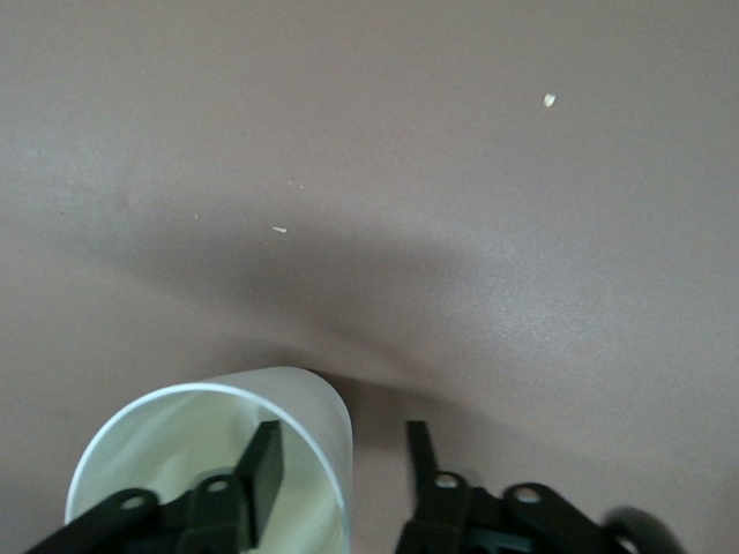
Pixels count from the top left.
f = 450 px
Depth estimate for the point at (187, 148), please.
198 millimetres.
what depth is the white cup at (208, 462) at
175 millimetres.
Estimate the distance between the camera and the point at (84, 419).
201 millimetres.
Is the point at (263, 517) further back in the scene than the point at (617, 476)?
Nope.
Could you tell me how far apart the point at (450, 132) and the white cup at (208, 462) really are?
167 millimetres.
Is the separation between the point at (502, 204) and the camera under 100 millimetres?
Nope.
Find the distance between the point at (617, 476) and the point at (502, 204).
121 millimetres.
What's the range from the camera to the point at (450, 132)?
188 millimetres.
